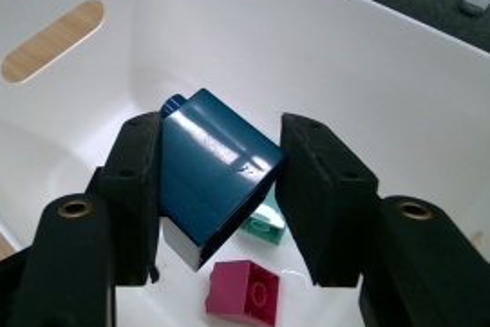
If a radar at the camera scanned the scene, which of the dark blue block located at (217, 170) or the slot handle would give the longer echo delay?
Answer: the slot handle
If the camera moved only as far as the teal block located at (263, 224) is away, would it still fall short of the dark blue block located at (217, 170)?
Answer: no
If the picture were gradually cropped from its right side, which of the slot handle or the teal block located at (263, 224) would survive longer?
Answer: the slot handle
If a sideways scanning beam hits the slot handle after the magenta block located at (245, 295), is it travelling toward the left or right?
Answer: left
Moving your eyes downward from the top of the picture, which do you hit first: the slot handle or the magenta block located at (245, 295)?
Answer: the slot handle
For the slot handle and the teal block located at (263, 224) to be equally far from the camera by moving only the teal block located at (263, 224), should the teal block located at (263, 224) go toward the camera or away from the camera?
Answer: away from the camera
